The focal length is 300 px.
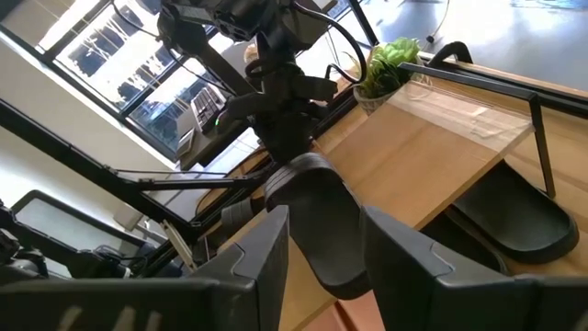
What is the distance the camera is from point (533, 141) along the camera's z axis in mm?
438

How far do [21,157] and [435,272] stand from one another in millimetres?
3521

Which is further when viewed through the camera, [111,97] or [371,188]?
[111,97]

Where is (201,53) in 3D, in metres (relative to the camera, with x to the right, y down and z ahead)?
(-0.206, -0.236, 0.625)

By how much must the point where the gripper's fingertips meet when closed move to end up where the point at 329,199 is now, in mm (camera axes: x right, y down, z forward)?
(24, 21, 233)

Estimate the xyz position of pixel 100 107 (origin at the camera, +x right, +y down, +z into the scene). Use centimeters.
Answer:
(-222.5, -65.7, 330.0)

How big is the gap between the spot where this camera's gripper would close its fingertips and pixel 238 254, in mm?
48

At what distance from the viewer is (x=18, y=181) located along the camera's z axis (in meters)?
2.501

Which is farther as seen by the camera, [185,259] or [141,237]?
[141,237]

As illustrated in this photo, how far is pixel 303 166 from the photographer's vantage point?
1.189 feet

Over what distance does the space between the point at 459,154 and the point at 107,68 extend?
3.813m

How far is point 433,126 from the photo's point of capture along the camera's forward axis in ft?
1.226

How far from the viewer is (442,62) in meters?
0.648

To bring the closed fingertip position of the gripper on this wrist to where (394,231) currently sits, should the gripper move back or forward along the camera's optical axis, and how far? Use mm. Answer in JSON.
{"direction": "back", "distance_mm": 27}

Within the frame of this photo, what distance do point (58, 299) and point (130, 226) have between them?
1557mm

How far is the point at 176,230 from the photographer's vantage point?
30.38 inches

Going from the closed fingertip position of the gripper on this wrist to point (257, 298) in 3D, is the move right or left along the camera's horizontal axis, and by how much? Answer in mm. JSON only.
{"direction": "left", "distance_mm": 19}

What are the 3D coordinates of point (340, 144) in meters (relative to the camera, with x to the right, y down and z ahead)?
(0.064, -0.033, 0.463)

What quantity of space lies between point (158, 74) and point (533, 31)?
11.282ft

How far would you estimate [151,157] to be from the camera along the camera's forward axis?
3.491m

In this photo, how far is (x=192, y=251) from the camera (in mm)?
747

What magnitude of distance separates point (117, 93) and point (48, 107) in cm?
66.4

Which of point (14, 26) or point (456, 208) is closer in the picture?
point (456, 208)

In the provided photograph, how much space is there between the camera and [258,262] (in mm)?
64

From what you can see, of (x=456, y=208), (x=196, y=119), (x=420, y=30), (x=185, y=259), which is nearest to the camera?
(x=456, y=208)

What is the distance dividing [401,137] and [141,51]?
3.612 m

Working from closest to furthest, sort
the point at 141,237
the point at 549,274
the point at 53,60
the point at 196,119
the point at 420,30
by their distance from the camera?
the point at 549,274, the point at 196,119, the point at 141,237, the point at 420,30, the point at 53,60
